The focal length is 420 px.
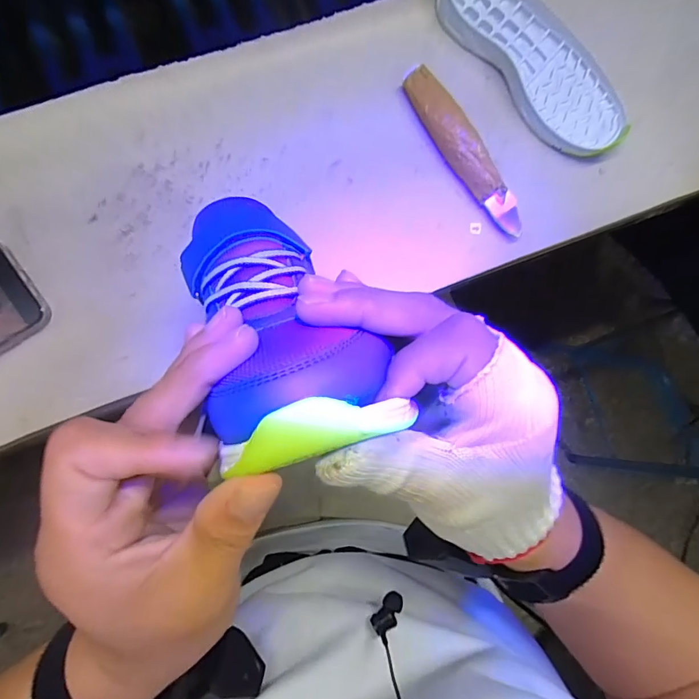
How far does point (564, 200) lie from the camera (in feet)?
1.286

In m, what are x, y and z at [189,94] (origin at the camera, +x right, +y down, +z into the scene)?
(-0.135, -0.215, 0.357)

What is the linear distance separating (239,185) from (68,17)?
26.7cm

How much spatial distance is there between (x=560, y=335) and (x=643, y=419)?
343 mm

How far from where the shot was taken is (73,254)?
34.2cm

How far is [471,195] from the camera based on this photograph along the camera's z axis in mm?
375

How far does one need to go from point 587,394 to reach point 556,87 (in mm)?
937

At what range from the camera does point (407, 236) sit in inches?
14.90

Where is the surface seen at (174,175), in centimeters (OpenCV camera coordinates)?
(-14.8, -14.7, 35.6)

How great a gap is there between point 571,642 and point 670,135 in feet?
1.495

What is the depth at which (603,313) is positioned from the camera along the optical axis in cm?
110.6

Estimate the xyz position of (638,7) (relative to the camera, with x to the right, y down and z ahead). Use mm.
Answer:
(312, -370, 458)

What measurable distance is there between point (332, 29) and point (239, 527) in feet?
1.335

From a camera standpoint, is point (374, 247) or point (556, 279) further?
point (556, 279)

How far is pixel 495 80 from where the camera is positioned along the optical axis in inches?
15.22

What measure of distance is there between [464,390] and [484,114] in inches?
13.22

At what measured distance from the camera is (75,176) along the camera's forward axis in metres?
0.344

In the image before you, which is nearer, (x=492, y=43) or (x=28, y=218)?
(x=28, y=218)

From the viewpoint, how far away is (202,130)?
1.175ft

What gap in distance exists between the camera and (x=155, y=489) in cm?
18.2

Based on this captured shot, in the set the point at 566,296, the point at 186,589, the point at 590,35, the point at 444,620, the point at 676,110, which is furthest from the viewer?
the point at 566,296

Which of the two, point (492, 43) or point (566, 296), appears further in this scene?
point (566, 296)

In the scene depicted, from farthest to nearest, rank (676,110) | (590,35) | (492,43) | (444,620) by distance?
(590,35)
(676,110)
(492,43)
(444,620)
